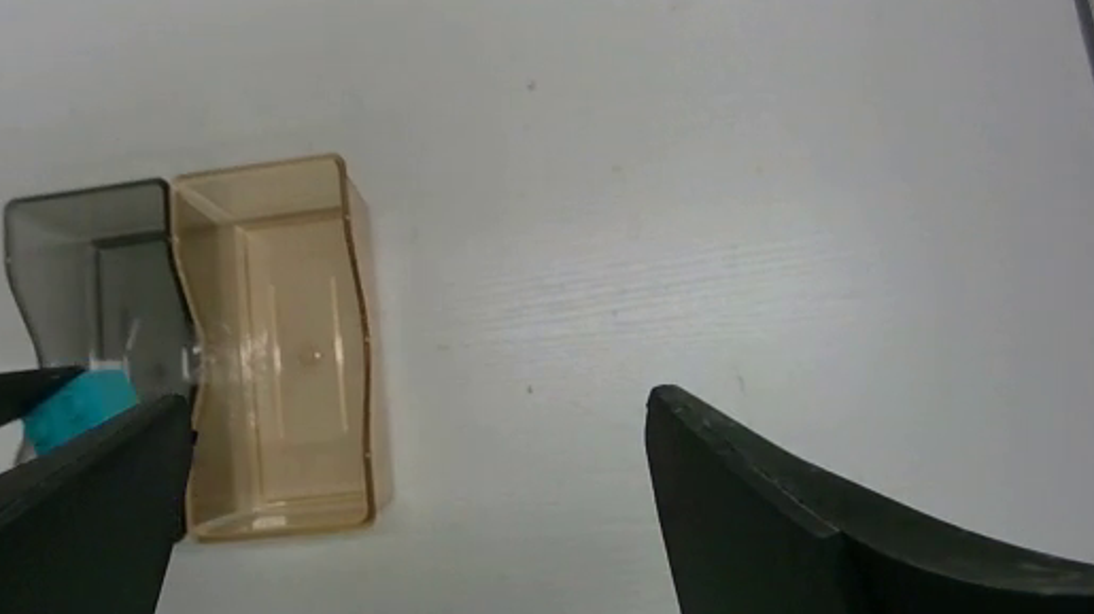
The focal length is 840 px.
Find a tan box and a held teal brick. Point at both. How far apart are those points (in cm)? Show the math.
Tan box: at (272, 347), depth ≈ 42.1 cm
Held teal brick: at (81, 406), depth ≈ 27.2 cm
Difference across the image ≈ 3.4 cm
Depth difference = 42.1 - 27.2 = 14.9 cm
Distance = sqrt(difference across the image^2 + depth difference^2) = sqrt(3.4^2 + 14.9^2) = 15.3 cm
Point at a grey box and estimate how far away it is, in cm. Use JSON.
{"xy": [92, 262], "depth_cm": 44.0}
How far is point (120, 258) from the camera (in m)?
0.438
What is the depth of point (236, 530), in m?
0.376
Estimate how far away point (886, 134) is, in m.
0.403
